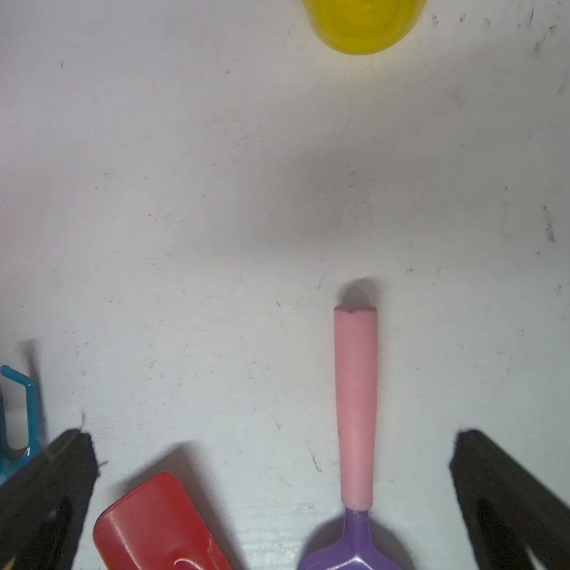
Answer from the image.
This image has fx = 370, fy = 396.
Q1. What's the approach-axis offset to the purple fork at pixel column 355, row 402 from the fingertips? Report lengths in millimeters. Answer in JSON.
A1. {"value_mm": 84}

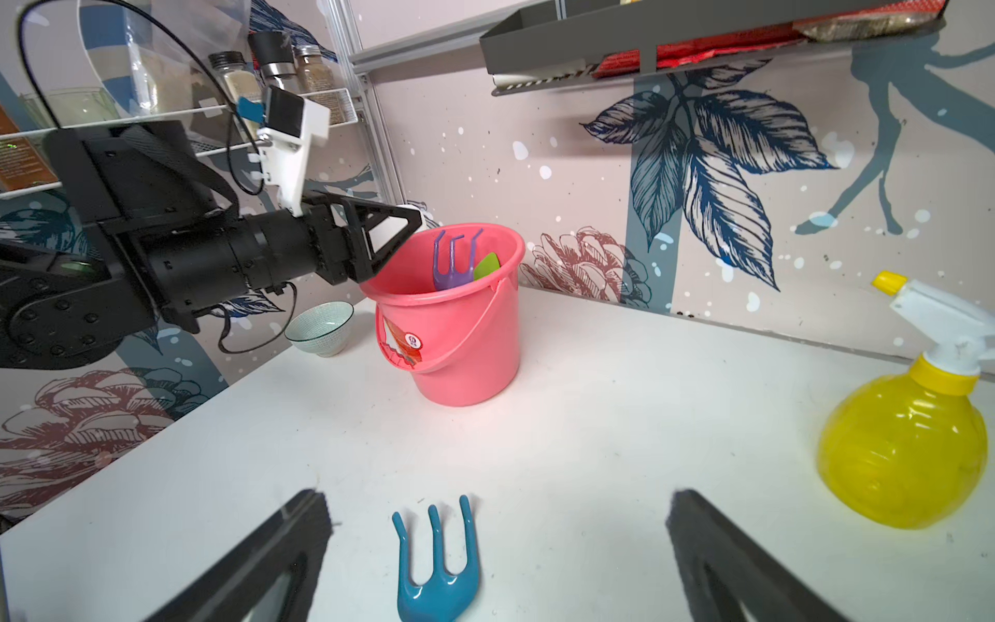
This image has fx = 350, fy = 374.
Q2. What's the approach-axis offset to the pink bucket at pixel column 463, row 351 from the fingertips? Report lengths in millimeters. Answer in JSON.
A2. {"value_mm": 268}

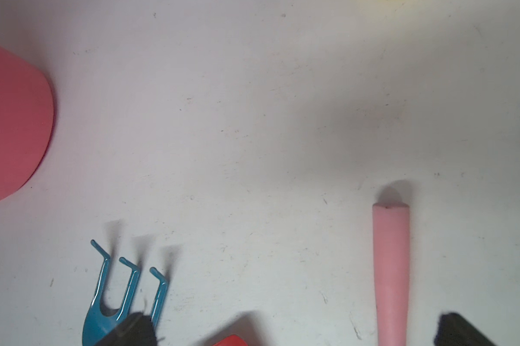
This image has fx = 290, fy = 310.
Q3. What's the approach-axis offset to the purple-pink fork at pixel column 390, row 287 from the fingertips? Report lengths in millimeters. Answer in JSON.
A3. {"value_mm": 76}

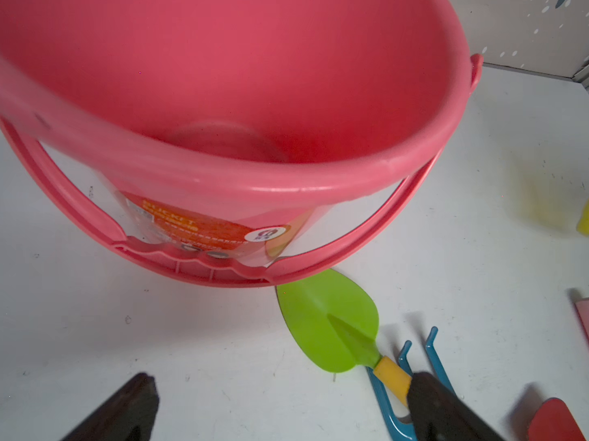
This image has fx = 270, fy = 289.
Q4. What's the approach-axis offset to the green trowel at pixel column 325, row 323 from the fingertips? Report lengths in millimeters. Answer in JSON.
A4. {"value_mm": 118}

